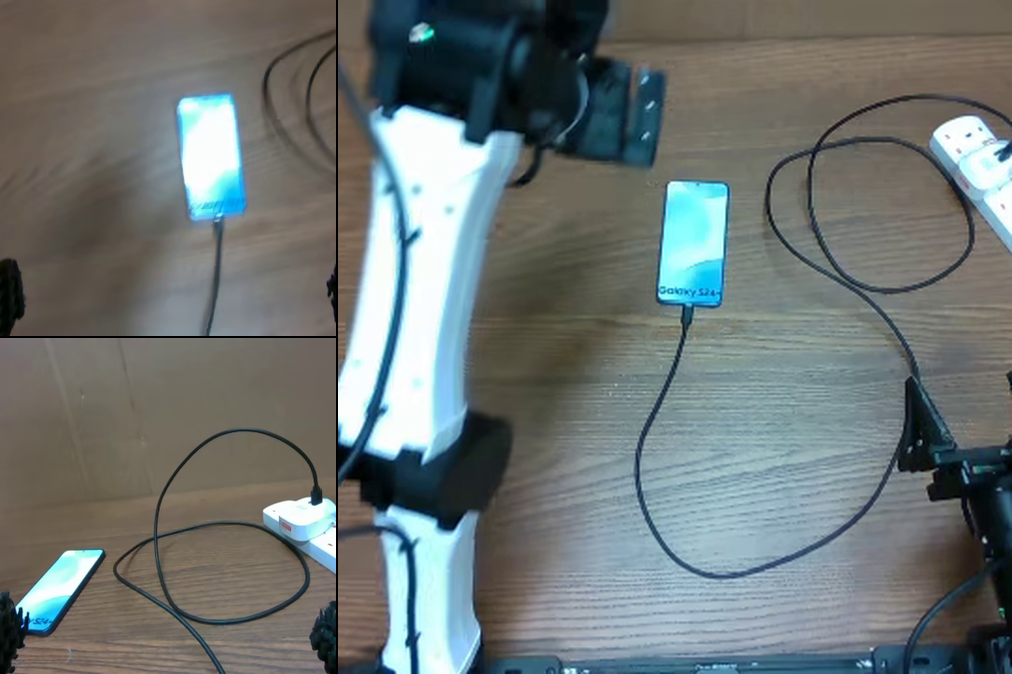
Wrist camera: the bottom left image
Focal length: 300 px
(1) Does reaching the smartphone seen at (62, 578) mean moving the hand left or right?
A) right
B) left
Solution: B
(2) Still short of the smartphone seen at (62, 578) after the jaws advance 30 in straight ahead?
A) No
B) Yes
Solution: A
